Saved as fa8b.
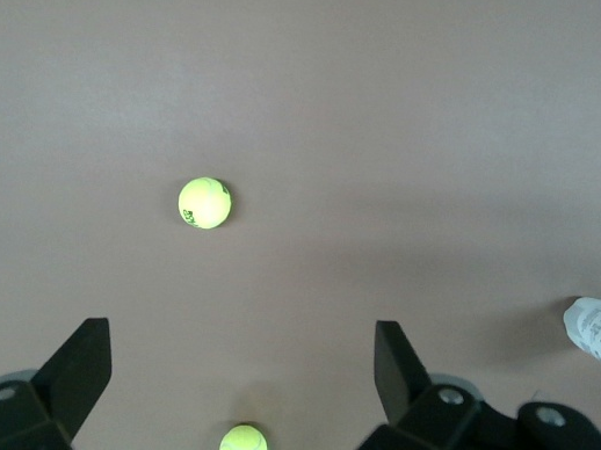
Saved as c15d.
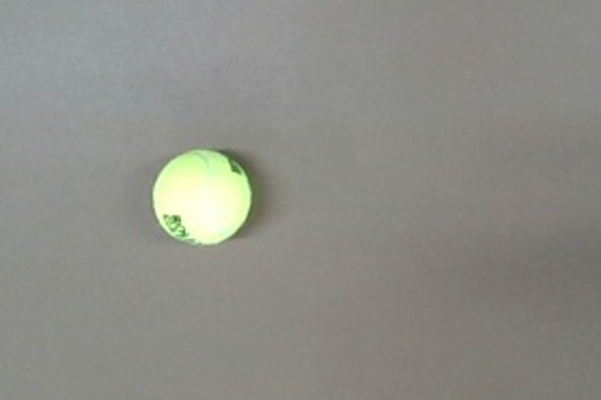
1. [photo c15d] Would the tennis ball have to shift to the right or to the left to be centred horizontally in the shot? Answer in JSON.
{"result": "right"}
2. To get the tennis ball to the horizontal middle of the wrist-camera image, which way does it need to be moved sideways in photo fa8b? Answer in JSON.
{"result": "right"}
